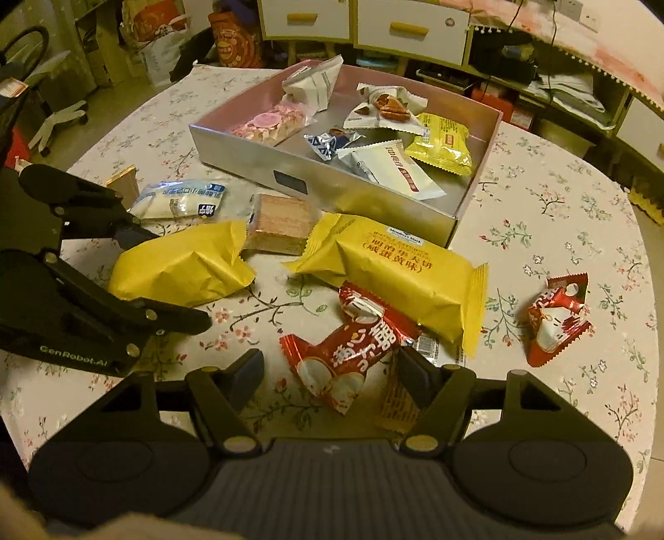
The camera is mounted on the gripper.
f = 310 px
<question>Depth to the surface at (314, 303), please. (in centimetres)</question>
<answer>The camera is 19 cm from the surface at (314, 303).</answer>
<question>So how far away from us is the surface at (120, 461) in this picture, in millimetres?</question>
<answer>41 mm from the camera.</answer>
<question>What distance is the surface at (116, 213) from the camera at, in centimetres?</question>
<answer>About 16 cm.</answer>
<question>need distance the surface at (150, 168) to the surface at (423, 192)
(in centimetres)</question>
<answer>Looks like 29 cm.</answer>
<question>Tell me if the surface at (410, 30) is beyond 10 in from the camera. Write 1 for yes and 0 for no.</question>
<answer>1</answer>
